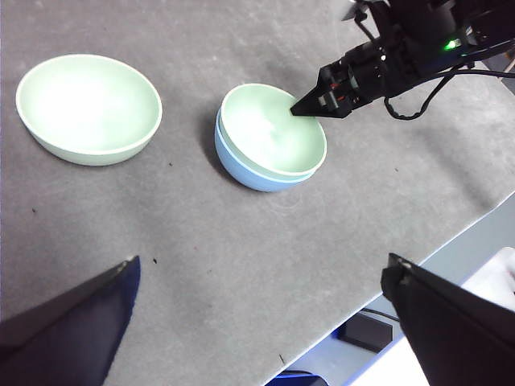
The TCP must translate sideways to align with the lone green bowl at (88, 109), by 201 mm to the left.
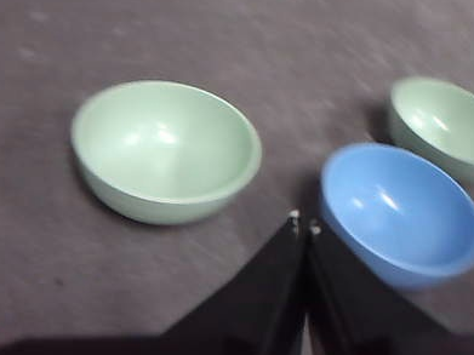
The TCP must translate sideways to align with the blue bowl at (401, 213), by 87 mm to the right.
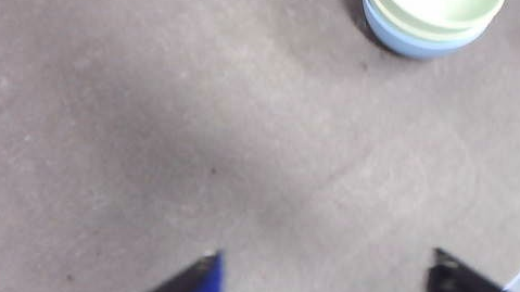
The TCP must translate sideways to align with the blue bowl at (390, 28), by 63 mm to the right.
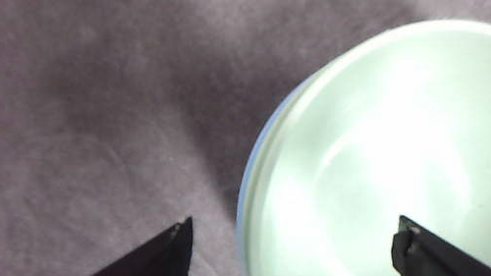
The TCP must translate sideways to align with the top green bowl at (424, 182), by 64 mm to the right.
